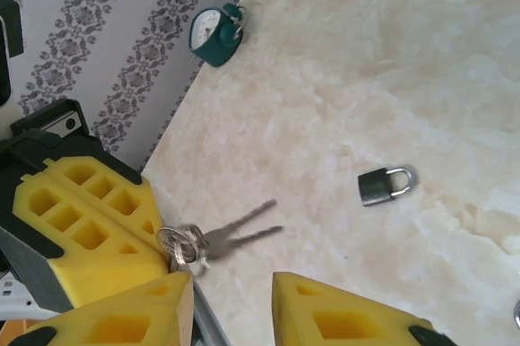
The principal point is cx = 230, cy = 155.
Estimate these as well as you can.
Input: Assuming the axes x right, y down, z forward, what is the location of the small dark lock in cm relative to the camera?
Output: (13.8, 3.0, 33.5)
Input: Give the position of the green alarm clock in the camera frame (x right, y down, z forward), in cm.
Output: (-2.1, -19.3, 56.3)
